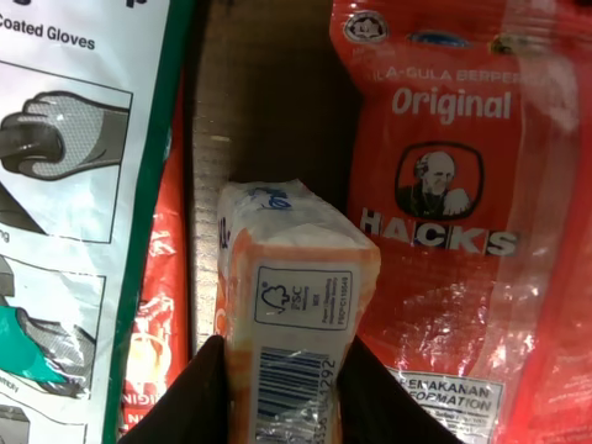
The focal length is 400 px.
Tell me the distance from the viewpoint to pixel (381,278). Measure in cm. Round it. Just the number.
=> 9
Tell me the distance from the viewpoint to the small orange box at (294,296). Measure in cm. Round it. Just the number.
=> 7
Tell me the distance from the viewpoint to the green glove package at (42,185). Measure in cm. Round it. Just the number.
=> 9
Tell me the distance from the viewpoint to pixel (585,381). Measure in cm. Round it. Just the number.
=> 10
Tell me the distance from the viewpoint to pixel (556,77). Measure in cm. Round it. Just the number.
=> 9
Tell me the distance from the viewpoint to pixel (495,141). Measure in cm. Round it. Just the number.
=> 8
